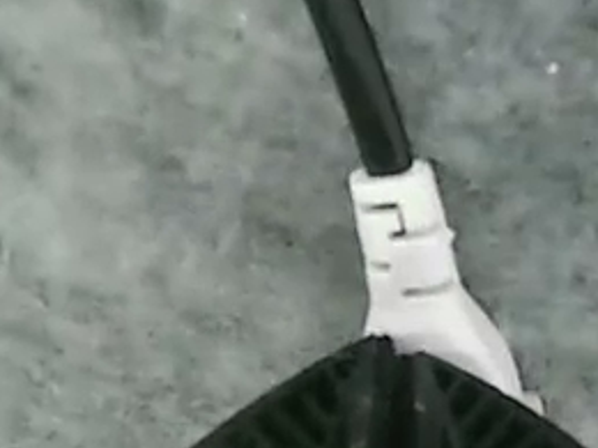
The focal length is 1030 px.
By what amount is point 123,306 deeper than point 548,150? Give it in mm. 27
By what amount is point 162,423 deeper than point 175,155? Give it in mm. 23
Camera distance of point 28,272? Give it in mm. 139
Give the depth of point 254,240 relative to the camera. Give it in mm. 128
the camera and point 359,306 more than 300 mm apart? No.
